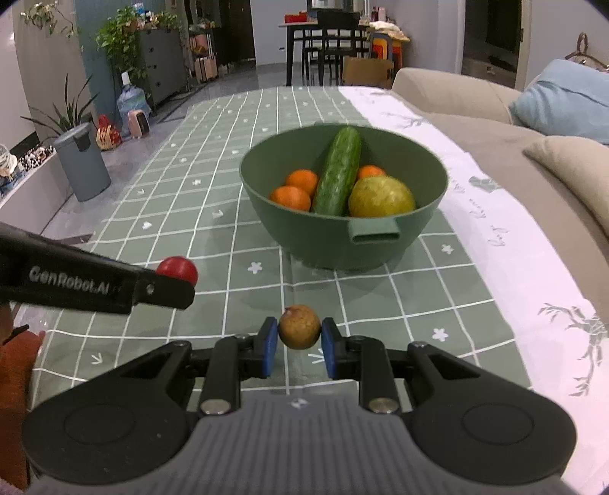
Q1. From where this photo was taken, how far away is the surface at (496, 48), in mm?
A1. Close to 2581 millimeters.

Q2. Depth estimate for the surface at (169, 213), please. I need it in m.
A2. Roughly 0.347 meters.

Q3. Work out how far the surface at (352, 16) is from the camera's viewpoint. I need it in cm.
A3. Its depth is about 199.5 centimeters.

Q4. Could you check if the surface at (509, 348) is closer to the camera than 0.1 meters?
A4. nope

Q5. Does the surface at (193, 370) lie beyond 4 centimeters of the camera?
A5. yep

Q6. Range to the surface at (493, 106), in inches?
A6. 26.8 inches or so.

